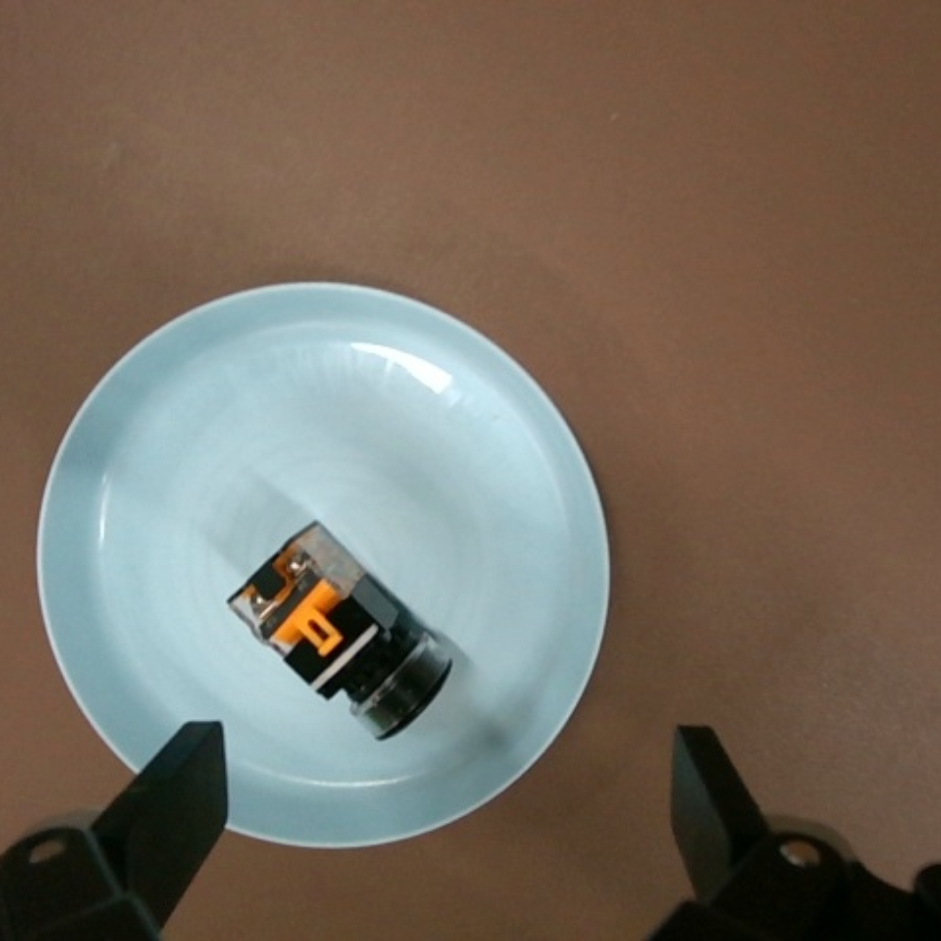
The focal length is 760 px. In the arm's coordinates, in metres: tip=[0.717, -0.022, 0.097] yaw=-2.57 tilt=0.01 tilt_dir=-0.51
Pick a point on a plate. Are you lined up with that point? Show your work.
Plate: at (287, 406)
Going straight down, the gripper lands at: (468, 638)
Error right in the picture ≈ -0.060 m
Error up in the picture ≈ 0.080 m
Picture right, in the arm's axes = (cos(yaw), sin(yaw)) = (cos(-2.57), sin(-2.57)) = (-0.841, -0.541)
Picture up, in the arm's axes = (-sin(yaw), cos(yaw)) = (0.541, -0.841)
Move = error right × picture right + error up × picture up = -0.060 × (-0.841, -0.541) + 0.080 × (0.541, -0.841) = (0.094, -0.035) m
Target = tip + move = (0.717, -0.022) + (0.094, -0.035) = (0.811, -0.057) m
Distance to move = √(0.094² + (-0.035)²) = 0.100 m
Lined up (within 0.02 m)? 0.100 ≥ 0.02, so no
